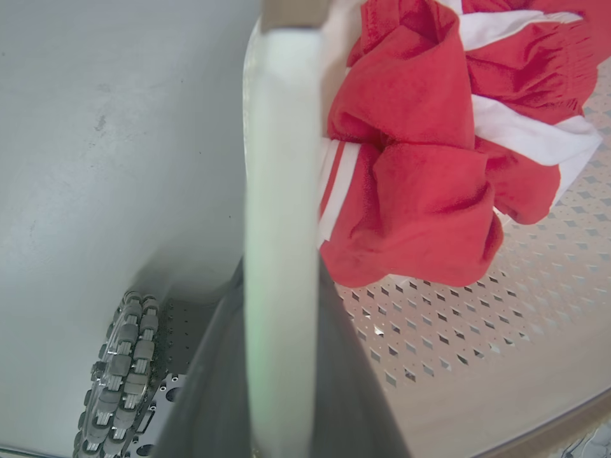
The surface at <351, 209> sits 6.7 inches from the camera.
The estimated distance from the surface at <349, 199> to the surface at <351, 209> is 0.2 inches.
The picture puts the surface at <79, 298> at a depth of 17.3 inches.
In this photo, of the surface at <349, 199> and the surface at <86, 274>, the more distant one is the surface at <86, 274>.
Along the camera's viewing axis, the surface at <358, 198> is 6.6 inches out.
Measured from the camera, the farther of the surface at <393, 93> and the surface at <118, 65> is the surface at <118, 65>.
